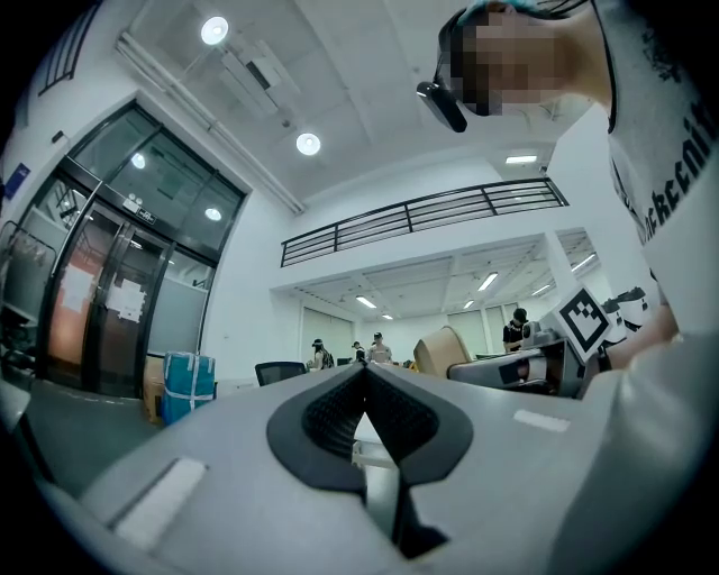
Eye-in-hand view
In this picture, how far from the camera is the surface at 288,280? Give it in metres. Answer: 3.251m
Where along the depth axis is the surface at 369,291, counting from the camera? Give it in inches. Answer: 167.1in
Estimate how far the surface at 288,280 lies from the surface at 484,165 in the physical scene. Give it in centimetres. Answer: 478.0cm
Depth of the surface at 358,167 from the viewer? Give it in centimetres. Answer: 381.4cm
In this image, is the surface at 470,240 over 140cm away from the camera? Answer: yes
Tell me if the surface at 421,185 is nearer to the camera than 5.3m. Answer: yes
